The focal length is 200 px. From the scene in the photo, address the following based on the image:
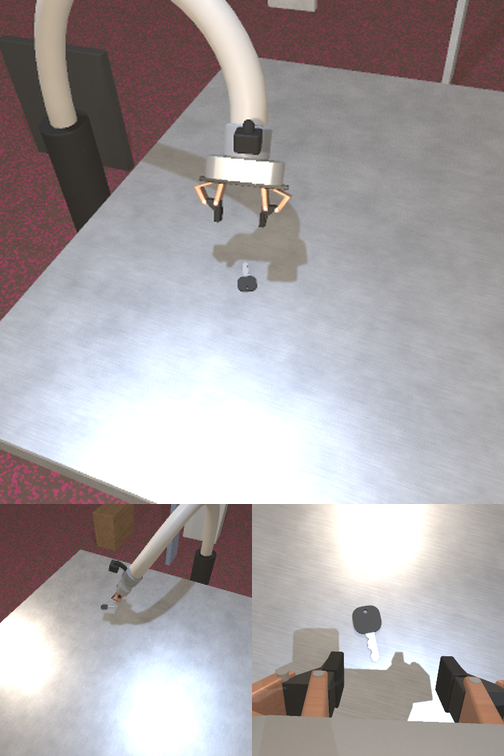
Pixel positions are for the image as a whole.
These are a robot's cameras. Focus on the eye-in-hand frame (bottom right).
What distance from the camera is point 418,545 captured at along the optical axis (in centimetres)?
20.8

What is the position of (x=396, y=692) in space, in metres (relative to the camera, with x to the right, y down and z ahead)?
(0.016, 0.054, 0.172)

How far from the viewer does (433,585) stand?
198 millimetres

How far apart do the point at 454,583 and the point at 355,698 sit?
146 mm

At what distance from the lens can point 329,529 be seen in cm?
20.3

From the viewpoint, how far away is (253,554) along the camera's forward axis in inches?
7.51

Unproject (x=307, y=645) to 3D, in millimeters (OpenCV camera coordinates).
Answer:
(-63, 14, 175)

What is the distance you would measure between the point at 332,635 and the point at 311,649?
0.072 feet

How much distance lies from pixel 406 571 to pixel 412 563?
0.040 ft

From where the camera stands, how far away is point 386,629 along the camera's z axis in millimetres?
184

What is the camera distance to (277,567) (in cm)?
19.0

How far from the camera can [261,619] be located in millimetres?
177

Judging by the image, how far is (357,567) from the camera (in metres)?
0.20
